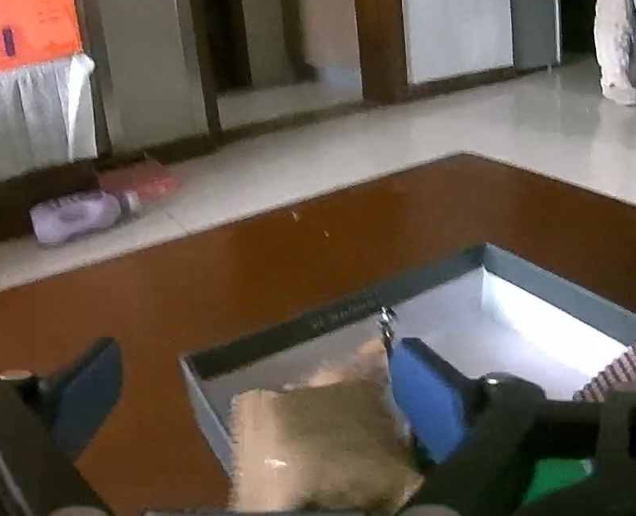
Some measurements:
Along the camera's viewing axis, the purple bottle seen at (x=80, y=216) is 1.63 meters out.
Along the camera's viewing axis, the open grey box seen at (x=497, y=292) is 0.32 meters out.
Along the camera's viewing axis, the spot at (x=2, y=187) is 1.61 meters out.
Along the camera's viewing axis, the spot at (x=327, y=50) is 3.42 meters out.
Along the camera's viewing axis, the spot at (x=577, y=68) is 3.33 meters out.
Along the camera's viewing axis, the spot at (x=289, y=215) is 0.49 meters out.
